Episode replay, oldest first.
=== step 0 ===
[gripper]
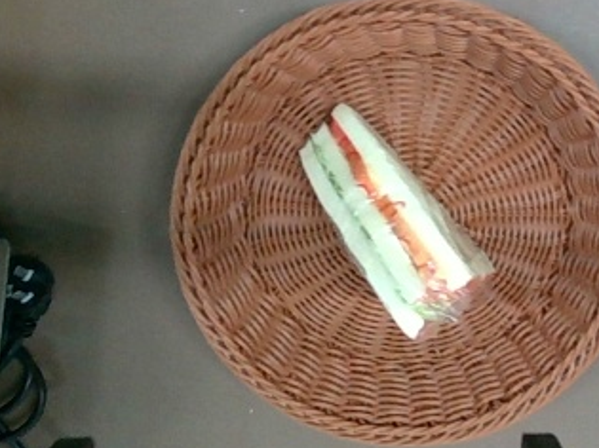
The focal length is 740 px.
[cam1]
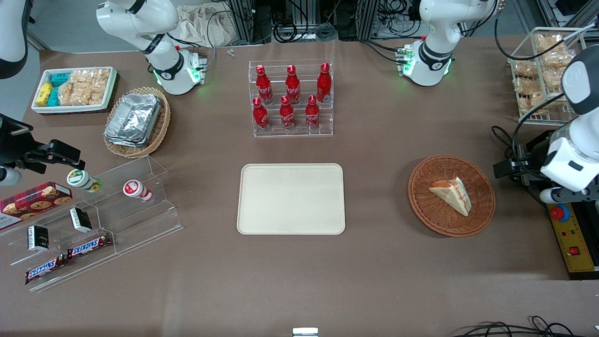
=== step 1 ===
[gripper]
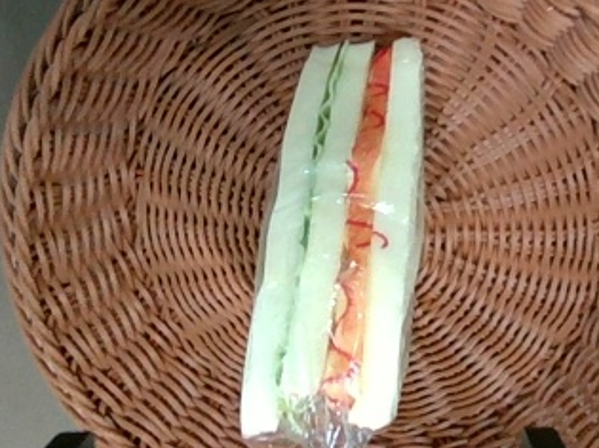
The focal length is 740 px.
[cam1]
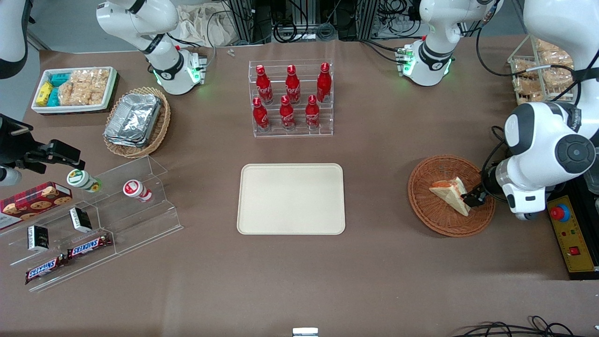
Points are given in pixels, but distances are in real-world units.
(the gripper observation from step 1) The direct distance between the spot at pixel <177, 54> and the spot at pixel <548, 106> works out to 16.1 centimeters.
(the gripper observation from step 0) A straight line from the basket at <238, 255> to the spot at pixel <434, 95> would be 17.0 centimeters long.
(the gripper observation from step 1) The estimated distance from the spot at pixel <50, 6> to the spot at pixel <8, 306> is 15.4 centimeters.
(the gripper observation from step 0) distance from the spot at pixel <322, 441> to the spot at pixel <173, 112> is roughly 26.4 centimeters
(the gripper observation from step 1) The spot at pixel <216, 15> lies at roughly 31.5 centimeters from the camera.
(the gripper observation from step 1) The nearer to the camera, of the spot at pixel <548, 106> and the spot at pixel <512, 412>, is the spot at pixel <548, 106>.
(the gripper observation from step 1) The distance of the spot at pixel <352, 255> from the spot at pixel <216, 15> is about 13.1 centimeters.
